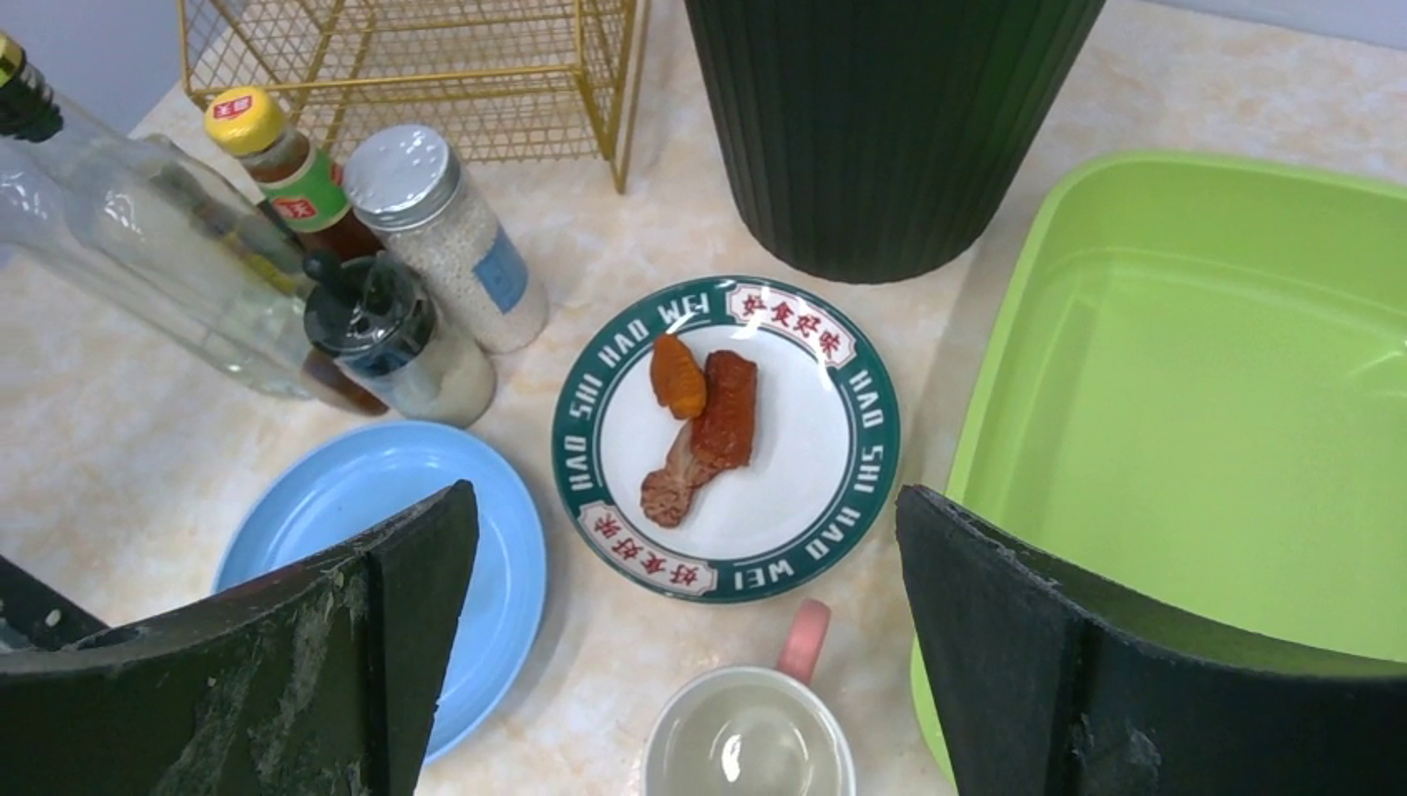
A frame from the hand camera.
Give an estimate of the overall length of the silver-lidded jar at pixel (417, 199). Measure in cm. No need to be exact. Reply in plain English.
The estimated length of the silver-lidded jar at pixel (417, 199) is 15 centimetres.

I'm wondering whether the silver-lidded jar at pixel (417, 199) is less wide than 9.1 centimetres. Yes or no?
Yes

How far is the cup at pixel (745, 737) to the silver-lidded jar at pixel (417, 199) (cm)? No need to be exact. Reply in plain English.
The real-world distance between the cup at pixel (745, 737) and the silver-lidded jar at pixel (417, 199) is approximately 30 centimetres.

